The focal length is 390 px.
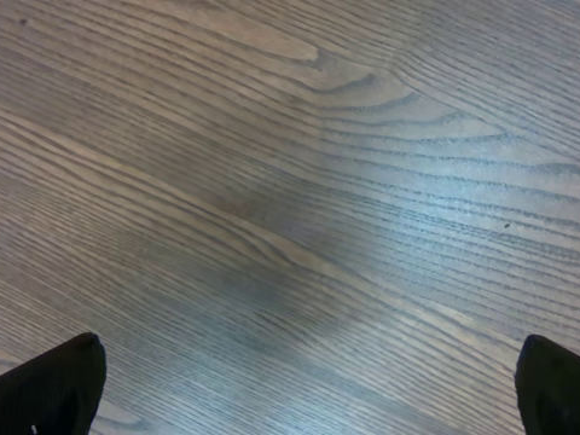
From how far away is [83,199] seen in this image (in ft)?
0.90

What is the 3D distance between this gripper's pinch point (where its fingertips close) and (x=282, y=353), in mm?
183

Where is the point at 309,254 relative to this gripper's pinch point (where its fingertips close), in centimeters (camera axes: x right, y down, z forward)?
(1.1, -0.9, 16.7)

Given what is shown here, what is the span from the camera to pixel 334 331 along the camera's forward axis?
264 millimetres

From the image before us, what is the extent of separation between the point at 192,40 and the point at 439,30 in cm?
16.0

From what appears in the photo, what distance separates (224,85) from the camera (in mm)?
261

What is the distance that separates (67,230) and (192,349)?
12.1 centimetres

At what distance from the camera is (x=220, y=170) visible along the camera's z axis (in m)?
0.27

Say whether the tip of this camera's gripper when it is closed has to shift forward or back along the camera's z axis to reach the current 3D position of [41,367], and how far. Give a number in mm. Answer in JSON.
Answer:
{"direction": "back", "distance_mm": 20}

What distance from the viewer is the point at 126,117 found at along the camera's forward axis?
0.27m

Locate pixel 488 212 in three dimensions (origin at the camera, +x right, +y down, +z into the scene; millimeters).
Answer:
(129, -3, 249)

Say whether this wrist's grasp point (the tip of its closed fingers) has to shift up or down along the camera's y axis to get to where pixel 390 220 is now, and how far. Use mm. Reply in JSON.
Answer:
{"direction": "up", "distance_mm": 32}

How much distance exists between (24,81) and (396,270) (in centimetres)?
28.4

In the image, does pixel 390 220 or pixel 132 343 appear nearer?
pixel 390 220

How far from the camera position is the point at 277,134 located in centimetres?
25.9

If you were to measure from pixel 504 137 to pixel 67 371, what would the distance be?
0.26 metres

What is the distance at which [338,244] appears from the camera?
260mm

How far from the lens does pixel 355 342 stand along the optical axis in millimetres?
263

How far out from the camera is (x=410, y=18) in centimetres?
24.6

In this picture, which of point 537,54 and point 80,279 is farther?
point 80,279

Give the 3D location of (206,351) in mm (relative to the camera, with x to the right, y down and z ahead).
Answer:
(-58, 93, 274)

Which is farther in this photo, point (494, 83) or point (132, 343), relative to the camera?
point (132, 343)

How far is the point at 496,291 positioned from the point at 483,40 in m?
0.16

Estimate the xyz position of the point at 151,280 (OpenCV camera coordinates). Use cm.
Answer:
(-9.5, 4.4, 27.4)

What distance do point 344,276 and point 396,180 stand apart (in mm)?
71
